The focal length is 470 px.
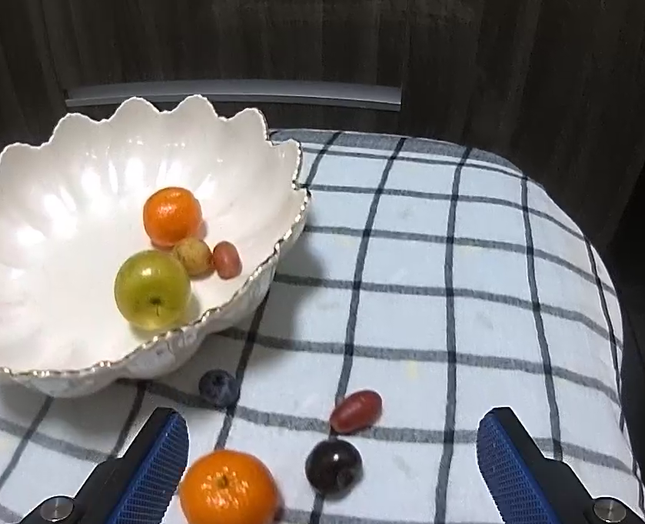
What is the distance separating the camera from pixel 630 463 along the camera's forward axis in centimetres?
21.1

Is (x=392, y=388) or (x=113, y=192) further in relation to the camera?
(x=113, y=192)

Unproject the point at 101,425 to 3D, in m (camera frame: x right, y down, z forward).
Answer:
(-0.129, 0.093, 0.241)

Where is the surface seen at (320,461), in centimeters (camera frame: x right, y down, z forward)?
(-0.1, 9.3, 20.9)

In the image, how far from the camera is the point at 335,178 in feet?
1.324

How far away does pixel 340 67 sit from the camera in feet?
2.116

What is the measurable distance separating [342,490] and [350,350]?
8.8 cm

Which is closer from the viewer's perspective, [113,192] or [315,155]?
[113,192]

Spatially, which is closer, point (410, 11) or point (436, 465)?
point (436, 465)

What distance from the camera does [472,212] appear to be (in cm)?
36.8

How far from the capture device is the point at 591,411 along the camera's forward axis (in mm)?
234

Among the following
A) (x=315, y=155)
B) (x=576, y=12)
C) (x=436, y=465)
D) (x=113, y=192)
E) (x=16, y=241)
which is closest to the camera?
(x=436, y=465)

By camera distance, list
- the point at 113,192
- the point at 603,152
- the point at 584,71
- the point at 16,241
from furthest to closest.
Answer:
the point at 603,152
the point at 584,71
the point at 113,192
the point at 16,241

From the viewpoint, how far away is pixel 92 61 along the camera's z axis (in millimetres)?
673

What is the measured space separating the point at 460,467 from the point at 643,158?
0.636 meters

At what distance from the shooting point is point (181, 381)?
0.871 feet

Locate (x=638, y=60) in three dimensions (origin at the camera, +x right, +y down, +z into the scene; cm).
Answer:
(45.6, -30.0, 53.3)

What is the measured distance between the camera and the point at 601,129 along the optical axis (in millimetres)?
627

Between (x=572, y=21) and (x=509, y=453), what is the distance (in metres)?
0.648

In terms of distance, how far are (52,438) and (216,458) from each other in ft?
0.383

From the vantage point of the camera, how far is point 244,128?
362 mm

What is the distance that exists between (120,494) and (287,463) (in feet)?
0.537

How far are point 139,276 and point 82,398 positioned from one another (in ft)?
0.278
